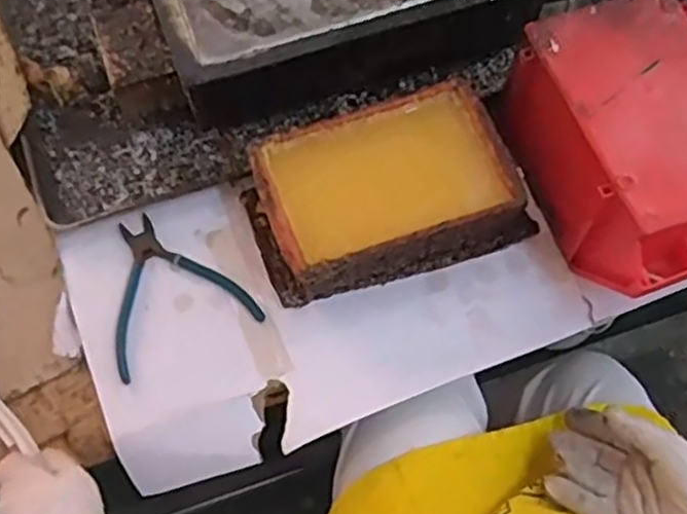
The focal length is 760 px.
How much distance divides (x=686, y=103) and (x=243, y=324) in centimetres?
39.2

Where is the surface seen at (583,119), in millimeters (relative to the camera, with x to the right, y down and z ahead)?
(185, -105, 595)

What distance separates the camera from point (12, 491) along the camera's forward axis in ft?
1.756

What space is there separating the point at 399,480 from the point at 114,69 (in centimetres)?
41.9

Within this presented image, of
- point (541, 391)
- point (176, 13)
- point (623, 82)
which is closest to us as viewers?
point (623, 82)

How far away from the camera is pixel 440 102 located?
26.19 inches

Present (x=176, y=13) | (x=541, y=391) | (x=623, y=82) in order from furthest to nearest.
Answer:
1. (x=541, y=391)
2. (x=176, y=13)
3. (x=623, y=82)

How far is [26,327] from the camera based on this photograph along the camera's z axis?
2.184 ft

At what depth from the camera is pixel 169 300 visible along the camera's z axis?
64.8 cm

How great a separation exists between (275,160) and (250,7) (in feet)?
0.486

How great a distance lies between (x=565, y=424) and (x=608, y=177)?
0.216 meters

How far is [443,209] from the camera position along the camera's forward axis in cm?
61.9

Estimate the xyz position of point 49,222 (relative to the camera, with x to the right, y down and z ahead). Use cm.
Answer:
(-25.3, -2.9, 66.4)

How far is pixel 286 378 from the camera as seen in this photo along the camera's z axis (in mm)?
621

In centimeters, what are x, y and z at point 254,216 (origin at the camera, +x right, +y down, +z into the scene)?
(-7.7, -3.5, 66.9)

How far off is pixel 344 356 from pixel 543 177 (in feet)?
0.762

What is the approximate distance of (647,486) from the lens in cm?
59.4

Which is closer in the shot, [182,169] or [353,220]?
[353,220]

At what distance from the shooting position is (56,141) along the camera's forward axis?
0.717 m

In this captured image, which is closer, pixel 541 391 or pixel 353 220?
pixel 353 220

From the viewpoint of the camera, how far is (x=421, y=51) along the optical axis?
28.91 inches

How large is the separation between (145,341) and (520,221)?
1.108 ft
